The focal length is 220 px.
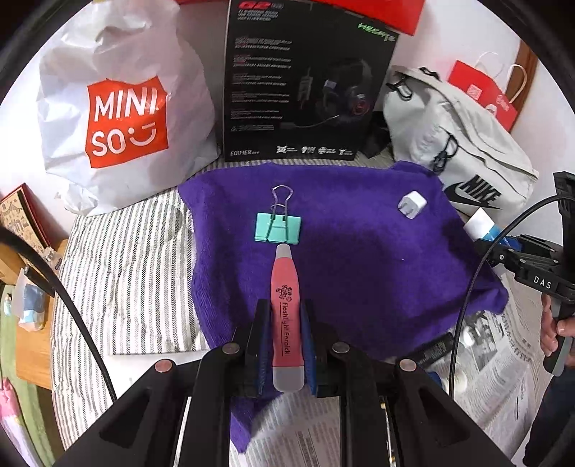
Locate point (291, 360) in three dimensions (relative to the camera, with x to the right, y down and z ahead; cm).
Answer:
(0.4, 5.9, 10.5)

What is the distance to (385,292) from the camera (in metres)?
0.198

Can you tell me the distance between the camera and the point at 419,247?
23.8cm

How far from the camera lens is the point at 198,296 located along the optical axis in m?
0.142

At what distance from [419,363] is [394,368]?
0.129 metres

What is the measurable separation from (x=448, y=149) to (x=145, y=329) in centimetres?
43.1

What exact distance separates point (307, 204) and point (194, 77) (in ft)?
0.610

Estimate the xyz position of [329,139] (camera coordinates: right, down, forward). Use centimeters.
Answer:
(6.6, -16.2, 29.1)

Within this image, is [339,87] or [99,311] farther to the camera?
[339,87]

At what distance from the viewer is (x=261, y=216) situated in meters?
0.204

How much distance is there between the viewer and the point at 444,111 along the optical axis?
20.7cm

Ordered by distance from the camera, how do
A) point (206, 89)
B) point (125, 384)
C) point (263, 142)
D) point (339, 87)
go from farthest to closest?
point (263, 142)
point (339, 87)
point (206, 89)
point (125, 384)

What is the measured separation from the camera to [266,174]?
0.751 ft

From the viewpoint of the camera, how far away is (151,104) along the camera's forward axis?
0.124 m

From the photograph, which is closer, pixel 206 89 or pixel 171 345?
pixel 171 345

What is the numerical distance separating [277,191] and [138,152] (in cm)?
15.5

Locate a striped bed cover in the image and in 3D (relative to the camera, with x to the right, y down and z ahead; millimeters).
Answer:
(125, 269), at (-158, 21, 179)

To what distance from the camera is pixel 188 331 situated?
0.525 feet

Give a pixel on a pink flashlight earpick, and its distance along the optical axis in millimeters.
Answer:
[285,308], 117 millimeters
